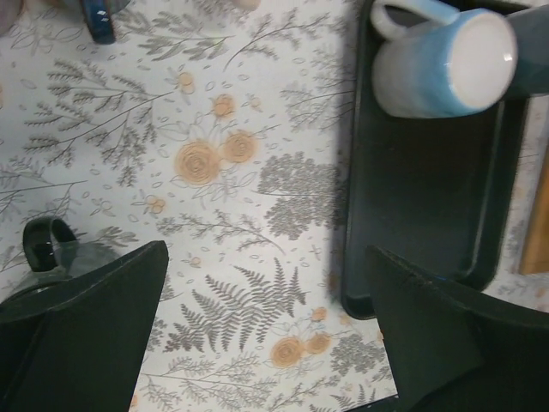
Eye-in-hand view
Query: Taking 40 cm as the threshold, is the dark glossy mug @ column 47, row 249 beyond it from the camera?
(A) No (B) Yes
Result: A
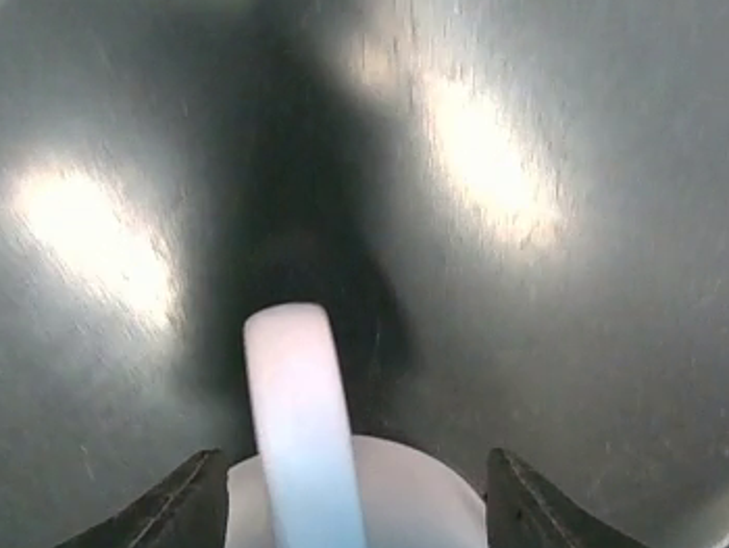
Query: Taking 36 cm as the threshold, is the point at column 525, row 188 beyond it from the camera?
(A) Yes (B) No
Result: B
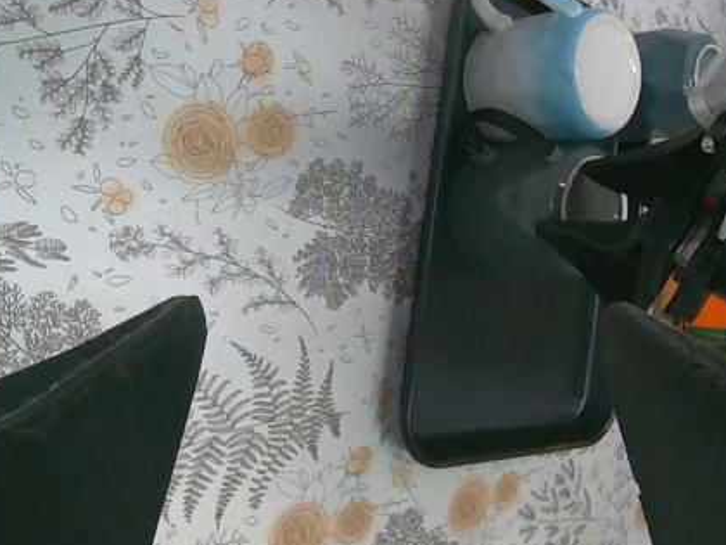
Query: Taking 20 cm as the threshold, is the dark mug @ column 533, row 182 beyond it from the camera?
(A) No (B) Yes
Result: B
